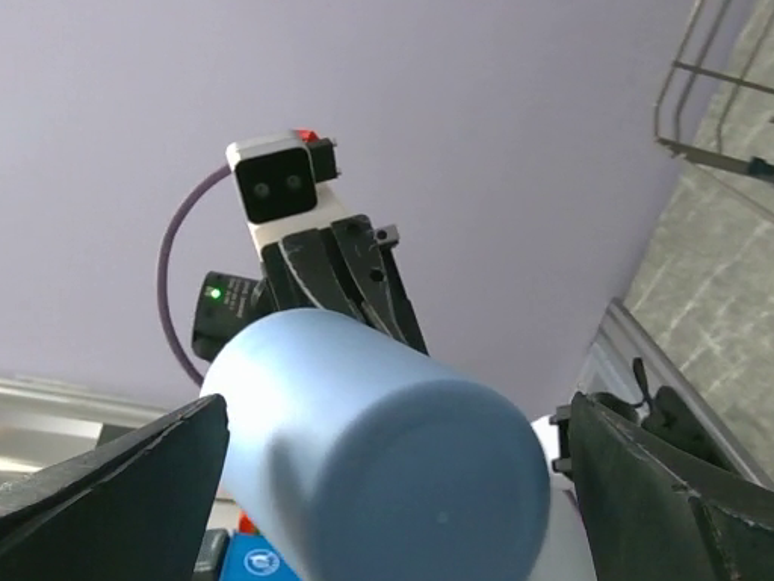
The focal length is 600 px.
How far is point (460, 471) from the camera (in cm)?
12.8
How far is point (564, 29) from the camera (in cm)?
66.6
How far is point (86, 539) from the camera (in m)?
0.087
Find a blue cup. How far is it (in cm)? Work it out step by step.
Pixel: (393, 478)
Edges: (281, 555), (467, 379)
Span in the image = sqrt((467 - 281)^2 + (555 - 379)^2) = 256 px
Actual span: about 5.6 cm
Depth = focal length * actual span / span in the image = 600 * 5.6 / 256 = 13.1 cm
